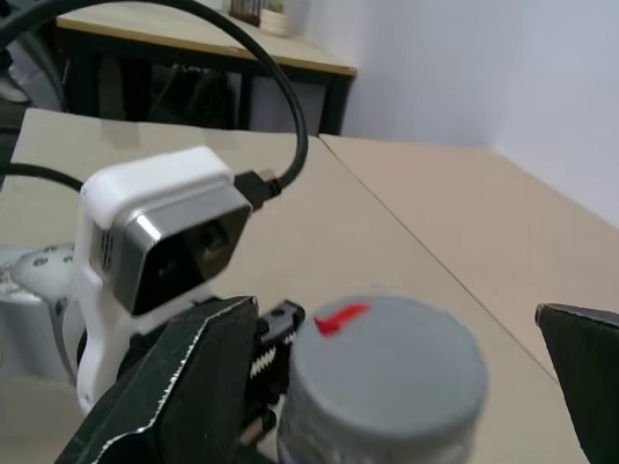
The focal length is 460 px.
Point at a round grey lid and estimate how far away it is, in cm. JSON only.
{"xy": [389, 368], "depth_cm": 11.5}
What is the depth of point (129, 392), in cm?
6.3
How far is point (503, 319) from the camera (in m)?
0.416
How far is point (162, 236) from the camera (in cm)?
12.9
